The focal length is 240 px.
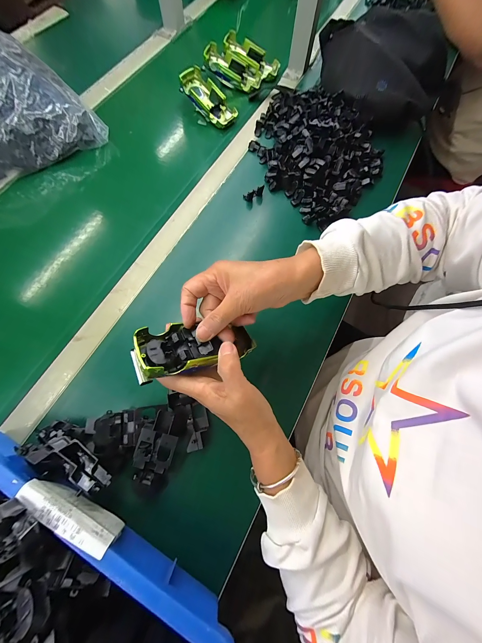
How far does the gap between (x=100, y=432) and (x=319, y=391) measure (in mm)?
312

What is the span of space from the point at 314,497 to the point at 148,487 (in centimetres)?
19.0

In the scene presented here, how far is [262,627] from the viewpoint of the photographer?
0.58 m

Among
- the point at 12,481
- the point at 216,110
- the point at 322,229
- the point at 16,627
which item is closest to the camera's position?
the point at 16,627

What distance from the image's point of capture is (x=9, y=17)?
1.25 metres

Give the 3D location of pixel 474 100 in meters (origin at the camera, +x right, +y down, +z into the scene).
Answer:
(0.684, -0.646, 0.695)

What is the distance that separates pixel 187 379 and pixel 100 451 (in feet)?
0.52

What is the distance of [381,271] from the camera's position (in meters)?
0.27

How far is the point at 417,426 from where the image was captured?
200mm

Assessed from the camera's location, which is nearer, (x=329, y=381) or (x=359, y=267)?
(x=359, y=267)

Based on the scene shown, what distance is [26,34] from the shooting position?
0.63 metres

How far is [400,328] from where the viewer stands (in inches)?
12.00

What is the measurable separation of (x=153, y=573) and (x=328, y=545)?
0.557 ft

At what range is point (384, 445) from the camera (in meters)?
0.21

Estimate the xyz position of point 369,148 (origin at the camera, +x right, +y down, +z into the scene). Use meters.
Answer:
(0.244, -0.328, 0.451)

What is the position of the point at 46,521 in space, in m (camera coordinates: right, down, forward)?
(-0.179, 0.184, 0.219)

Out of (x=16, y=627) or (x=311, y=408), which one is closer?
(x=16, y=627)

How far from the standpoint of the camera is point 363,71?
495mm

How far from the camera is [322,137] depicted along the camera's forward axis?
432 millimetres

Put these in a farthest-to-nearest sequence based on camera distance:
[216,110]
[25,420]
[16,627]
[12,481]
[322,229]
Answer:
[216,110]
[322,229]
[25,420]
[12,481]
[16,627]

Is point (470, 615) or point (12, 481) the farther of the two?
point (12, 481)

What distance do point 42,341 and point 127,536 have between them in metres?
0.30

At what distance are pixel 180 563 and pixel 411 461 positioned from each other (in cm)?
27.1
